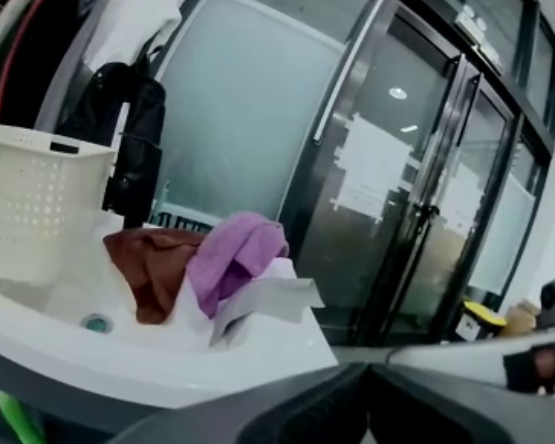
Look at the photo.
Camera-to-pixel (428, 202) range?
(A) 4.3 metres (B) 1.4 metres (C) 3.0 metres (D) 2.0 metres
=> (B)
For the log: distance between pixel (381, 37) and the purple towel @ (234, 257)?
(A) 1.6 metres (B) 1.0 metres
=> (A)
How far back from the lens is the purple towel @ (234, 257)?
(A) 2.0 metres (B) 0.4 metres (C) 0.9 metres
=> (B)
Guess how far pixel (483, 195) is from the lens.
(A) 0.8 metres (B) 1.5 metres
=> (B)
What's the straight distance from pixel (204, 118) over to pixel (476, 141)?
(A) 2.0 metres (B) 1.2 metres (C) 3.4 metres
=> (A)
